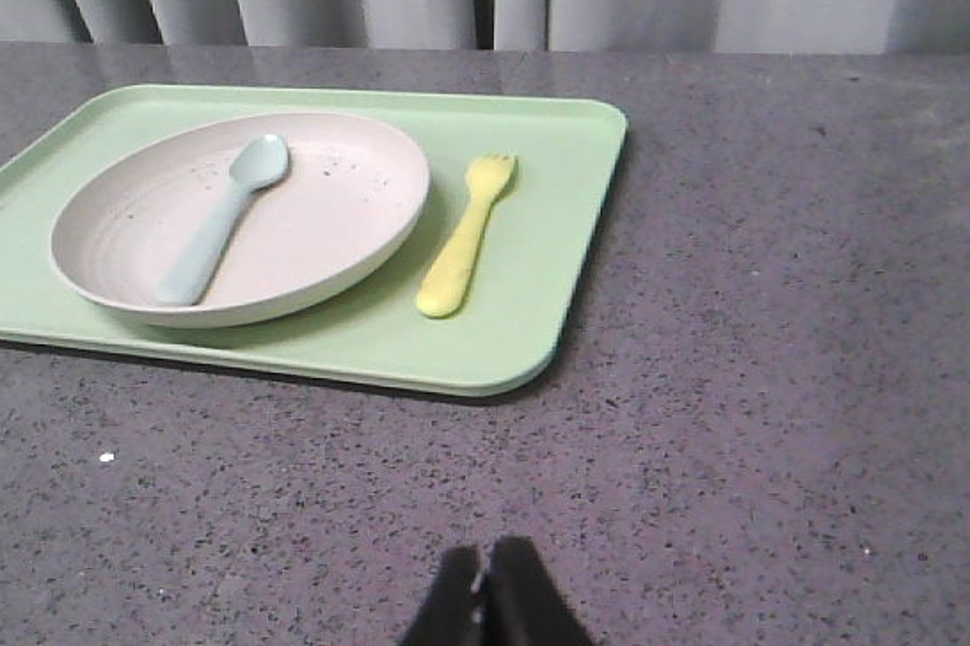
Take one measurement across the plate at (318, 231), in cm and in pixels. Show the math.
Physical span ≈ 19.0 cm
Edge pixels: (56, 267), (428, 174)
Span in the image = √((428 - 56)² + (267 - 174)²) = 383 px
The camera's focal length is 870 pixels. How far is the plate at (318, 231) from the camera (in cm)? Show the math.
Depth = focal length · physical span / span in the image = 870 · 19.0 / 383 = 43.2 cm
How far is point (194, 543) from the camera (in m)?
0.33
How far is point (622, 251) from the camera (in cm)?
44.4
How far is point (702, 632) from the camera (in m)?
0.28
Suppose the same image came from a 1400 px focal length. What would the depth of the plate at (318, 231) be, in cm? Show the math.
Depth = focal length · physical span / span in the image = 1400 · 19.0 / 383 = 69.5 cm
